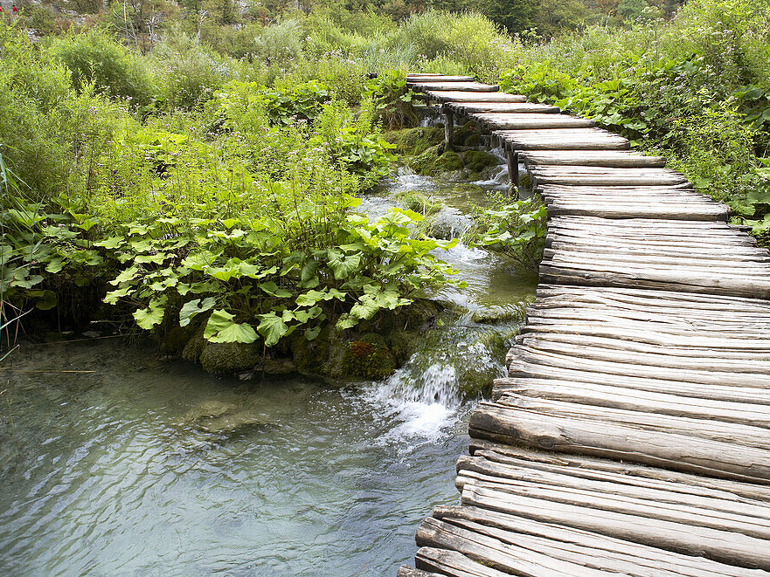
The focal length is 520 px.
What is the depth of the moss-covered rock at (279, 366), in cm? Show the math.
Edge pixels: (258, 366), (295, 366)
Real size: about 29.0 cm
Size in the image = 295 - 258 = 37 px
Depth = focal length * real size / size in the image = 520 * 29.0 / 37 = 407.6 cm
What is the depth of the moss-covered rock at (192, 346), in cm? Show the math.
Edge pixels: (200, 326), (189, 361)
Real size: about 30.6 cm
Size in the image = sqrt((200 - 189)^2 + (361 - 326)^2) = 37 px
Depth = focal length * real size / size in the image = 520 * 30.6 / 37 = 430.1 cm
